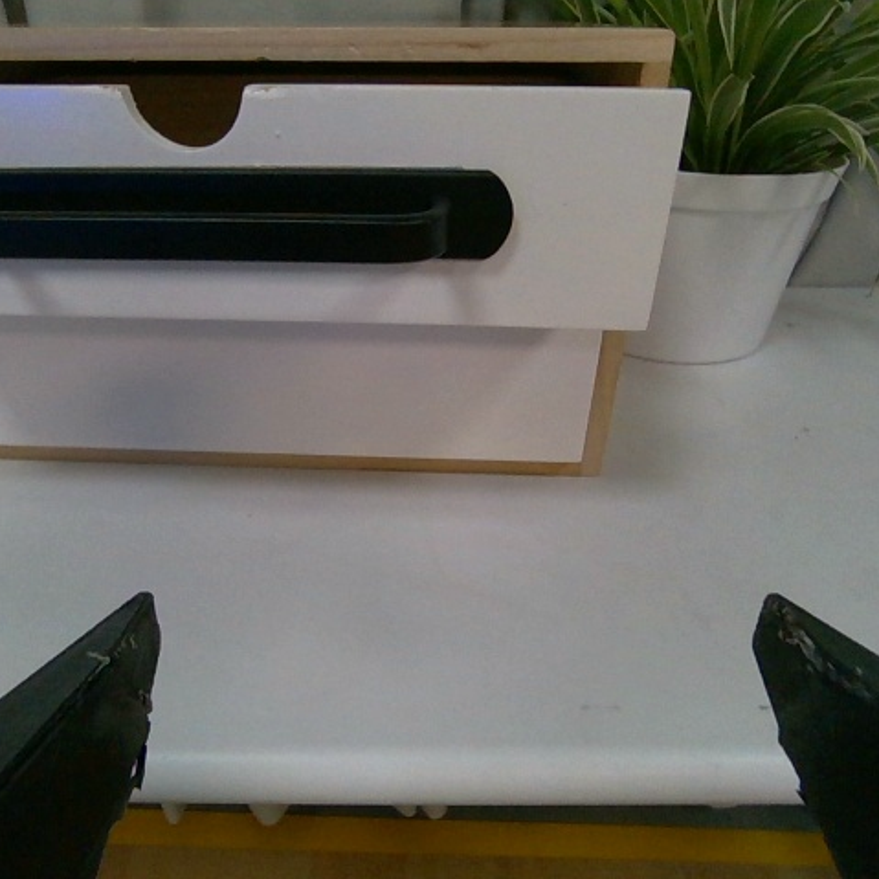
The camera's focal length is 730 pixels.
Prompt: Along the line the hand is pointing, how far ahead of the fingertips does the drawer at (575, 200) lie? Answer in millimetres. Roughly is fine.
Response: Around 176 millimetres to go.

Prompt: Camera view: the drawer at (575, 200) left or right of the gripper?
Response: Pretty sure it's right.

